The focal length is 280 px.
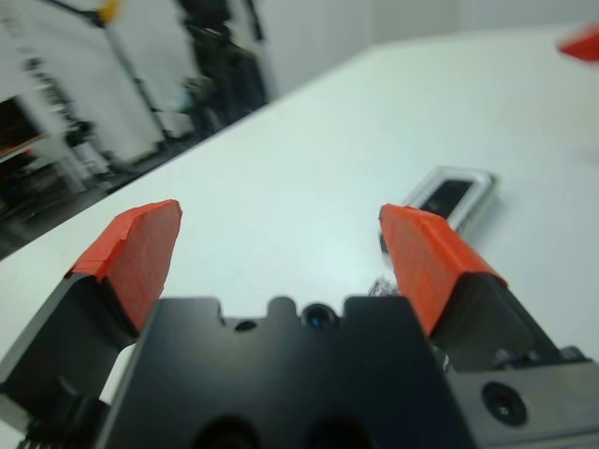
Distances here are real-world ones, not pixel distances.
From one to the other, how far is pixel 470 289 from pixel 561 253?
0.181 meters

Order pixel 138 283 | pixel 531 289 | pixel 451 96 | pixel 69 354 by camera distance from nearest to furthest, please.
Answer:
1. pixel 69 354
2. pixel 138 283
3. pixel 531 289
4. pixel 451 96

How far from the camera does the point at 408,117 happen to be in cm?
43.1

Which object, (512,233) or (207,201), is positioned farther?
(207,201)

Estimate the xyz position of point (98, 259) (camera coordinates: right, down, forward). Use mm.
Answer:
(-50, 7, 77)

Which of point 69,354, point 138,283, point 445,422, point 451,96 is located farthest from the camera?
point 451,96

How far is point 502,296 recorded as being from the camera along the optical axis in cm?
6.5

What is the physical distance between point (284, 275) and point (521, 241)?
0.597 ft

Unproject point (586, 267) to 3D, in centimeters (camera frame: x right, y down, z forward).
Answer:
(19.6, 2.0, 17.5)

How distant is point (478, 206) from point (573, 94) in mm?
291

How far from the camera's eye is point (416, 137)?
375 millimetres

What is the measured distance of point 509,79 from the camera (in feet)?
1.421

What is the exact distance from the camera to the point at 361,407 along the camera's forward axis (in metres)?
0.043

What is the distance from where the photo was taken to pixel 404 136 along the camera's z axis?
15.30 inches

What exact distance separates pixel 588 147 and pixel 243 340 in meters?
0.386

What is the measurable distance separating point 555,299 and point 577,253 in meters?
0.046

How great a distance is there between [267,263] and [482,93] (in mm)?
426

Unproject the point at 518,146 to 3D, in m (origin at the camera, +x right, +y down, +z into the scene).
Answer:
(0.252, -0.095, 0.296)

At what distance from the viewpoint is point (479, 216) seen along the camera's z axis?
0.234 meters

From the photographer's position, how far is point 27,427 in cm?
5.4

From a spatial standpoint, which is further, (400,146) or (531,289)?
(400,146)

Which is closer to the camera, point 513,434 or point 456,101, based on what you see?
point 513,434

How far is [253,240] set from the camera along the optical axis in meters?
0.304
